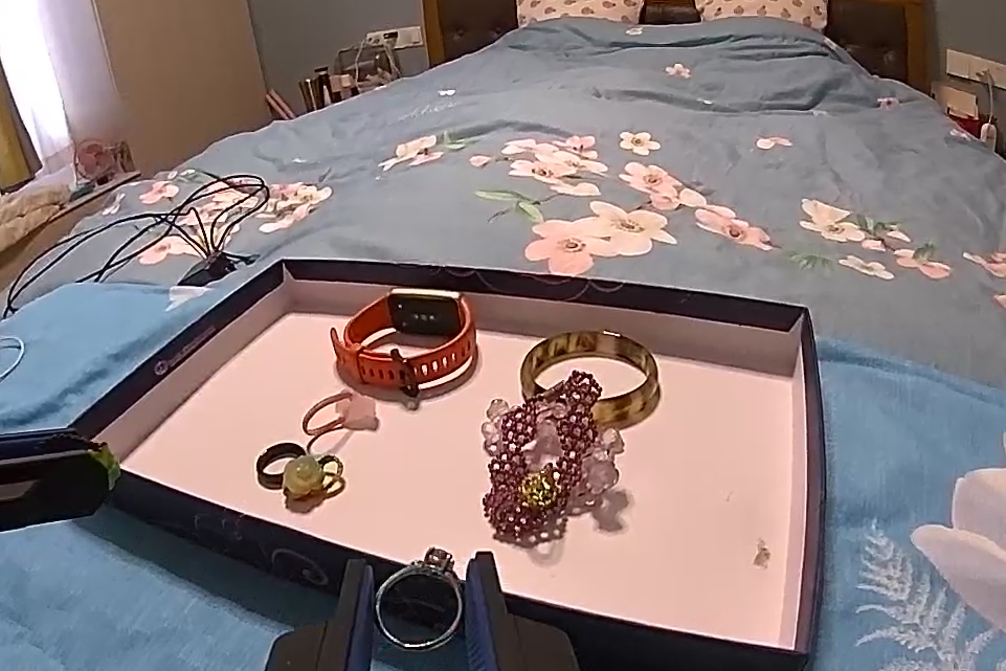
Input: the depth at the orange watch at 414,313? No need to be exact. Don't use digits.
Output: Thirty-three centimetres
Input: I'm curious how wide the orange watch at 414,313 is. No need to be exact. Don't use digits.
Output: Seven centimetres
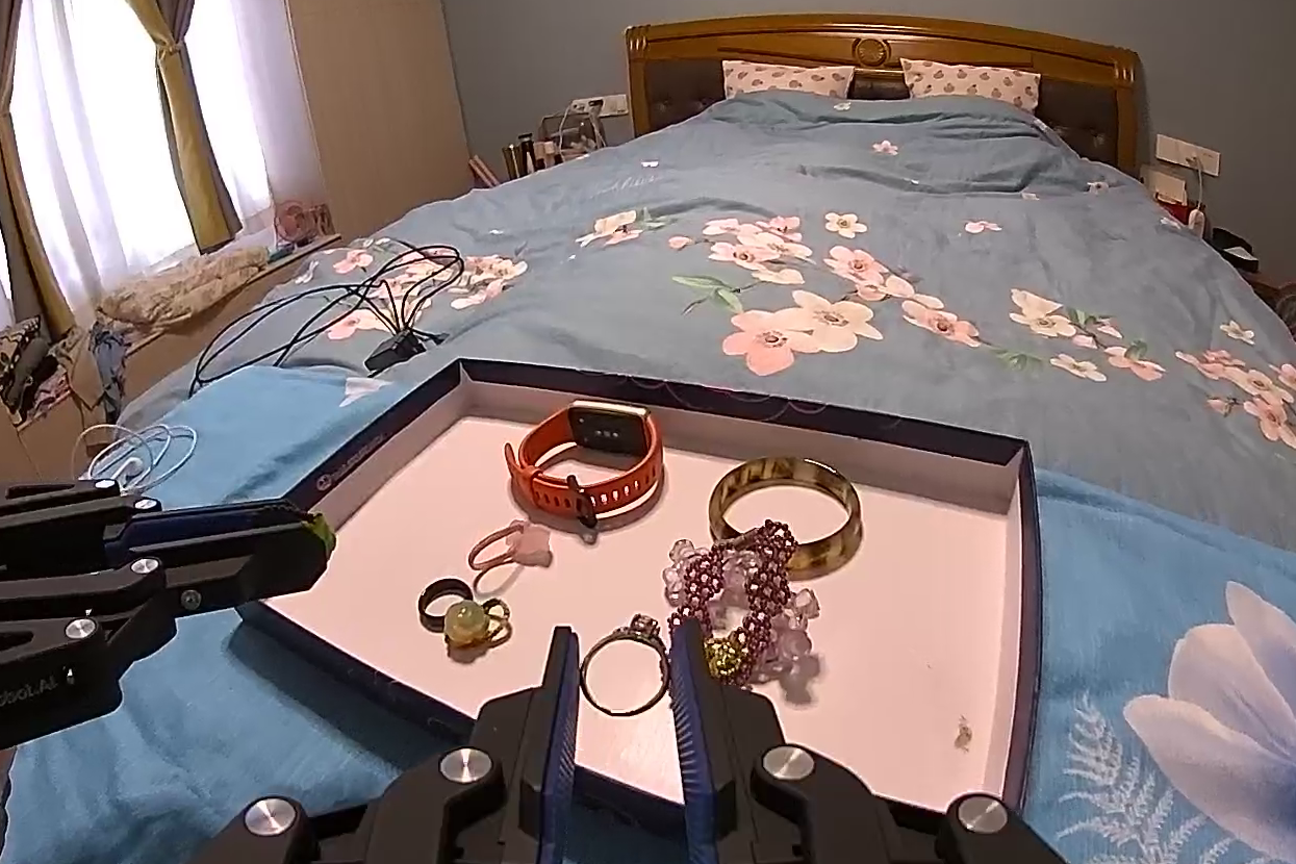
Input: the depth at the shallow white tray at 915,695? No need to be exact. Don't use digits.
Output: Eighteen centimetres
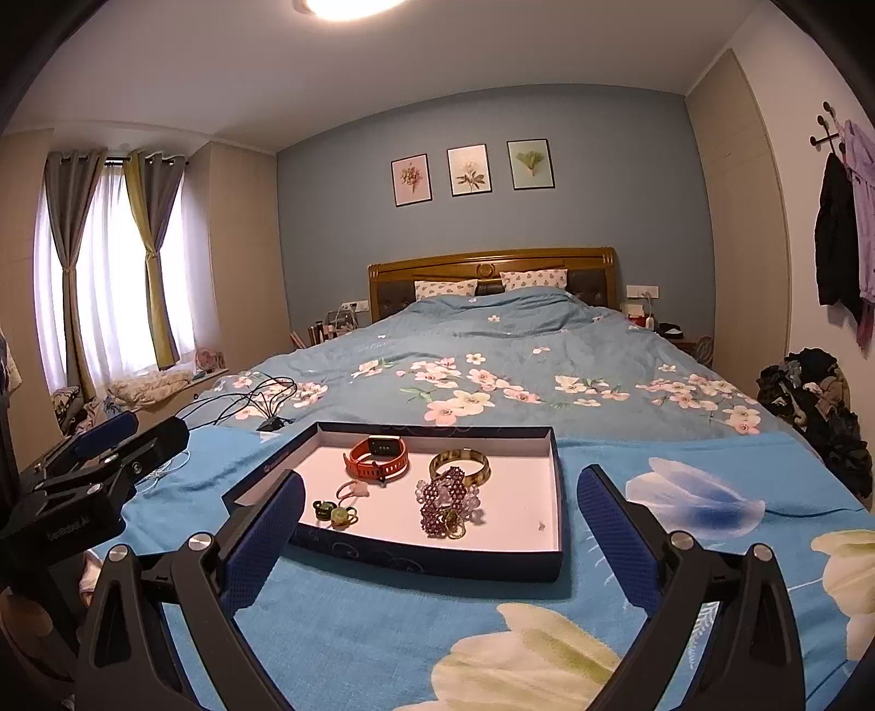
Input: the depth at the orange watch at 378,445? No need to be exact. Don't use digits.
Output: Thirty-eight centimetres
